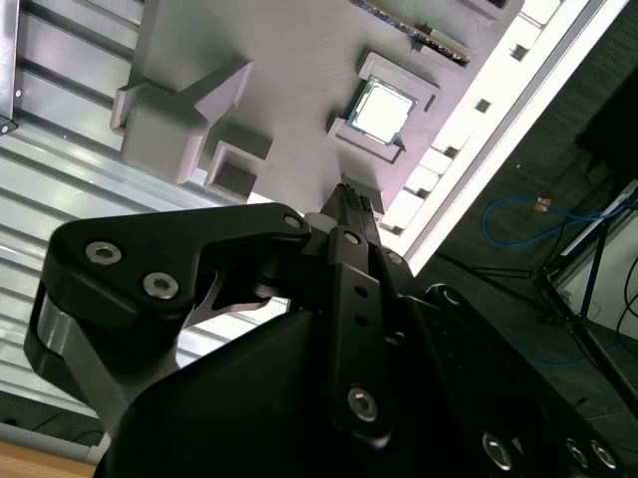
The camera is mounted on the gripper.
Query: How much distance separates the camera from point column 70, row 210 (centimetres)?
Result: Around 34.6 centimetres.
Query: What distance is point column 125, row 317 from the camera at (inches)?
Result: Around 2.7 inches.
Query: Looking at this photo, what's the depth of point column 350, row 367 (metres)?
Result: Around 0.070 metres.
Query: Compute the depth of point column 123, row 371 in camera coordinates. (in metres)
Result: Around 0.068 metres.
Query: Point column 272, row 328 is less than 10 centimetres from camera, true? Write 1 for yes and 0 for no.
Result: 1
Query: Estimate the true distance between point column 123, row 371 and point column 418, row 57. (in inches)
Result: Around 10.4 inches.
